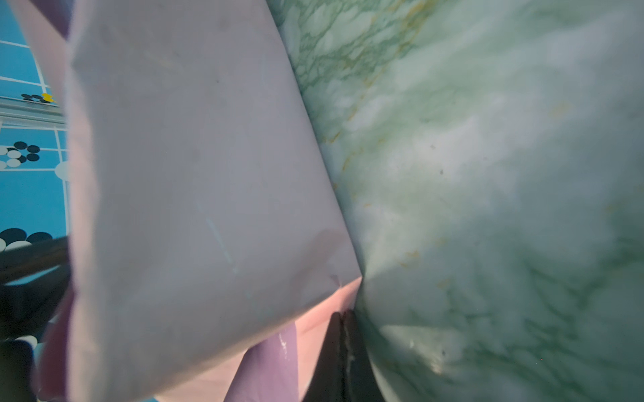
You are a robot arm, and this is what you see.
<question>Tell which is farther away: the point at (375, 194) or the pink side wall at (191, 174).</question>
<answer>point at (375, 194)</answer>
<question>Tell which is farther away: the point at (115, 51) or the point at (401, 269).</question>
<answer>point at (401, 269)</answer>
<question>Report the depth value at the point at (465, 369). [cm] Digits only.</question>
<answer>6.5</answer>
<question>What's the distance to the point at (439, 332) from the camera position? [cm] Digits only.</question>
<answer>7.1</answer>
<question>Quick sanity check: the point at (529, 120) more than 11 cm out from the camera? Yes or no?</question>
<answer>No</answer>
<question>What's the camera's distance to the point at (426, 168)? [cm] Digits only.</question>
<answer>7.3</answer>
